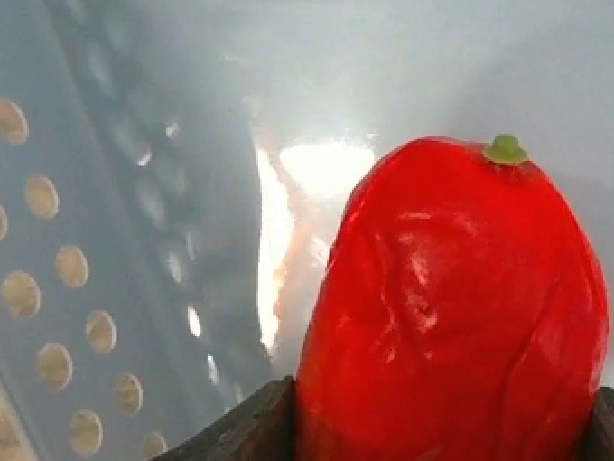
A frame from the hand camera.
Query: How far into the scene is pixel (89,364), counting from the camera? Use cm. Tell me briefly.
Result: The distance between the lens and pixel (89,364) is 15.4 cm.
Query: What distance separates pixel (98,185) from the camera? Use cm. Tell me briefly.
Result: The depth at pixel (98,185) is 17.1 cm.
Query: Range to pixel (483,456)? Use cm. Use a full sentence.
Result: Relative to the camera, pixel (483,456) sits at a depth of 11.8 cm.
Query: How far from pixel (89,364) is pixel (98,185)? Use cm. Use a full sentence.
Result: Taking depth into account, pixel (98,185) and pixel (89,364) are 3.8 cm apart.
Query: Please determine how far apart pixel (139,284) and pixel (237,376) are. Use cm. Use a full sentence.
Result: Measured point to point, pixel (139,284) and pixel (237,376) are 3.4 cm apart.
